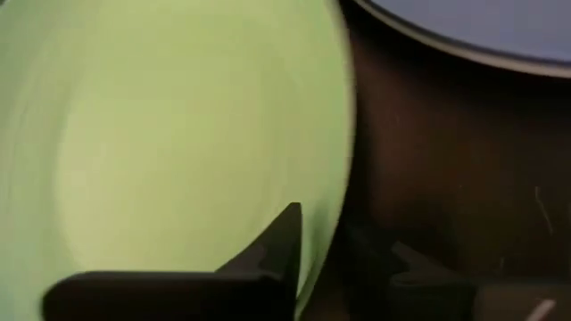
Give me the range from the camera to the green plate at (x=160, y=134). 14.1 centimetres
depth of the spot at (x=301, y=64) 12.0 centimetres
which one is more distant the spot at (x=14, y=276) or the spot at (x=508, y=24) the spot at (x=14, y=276)
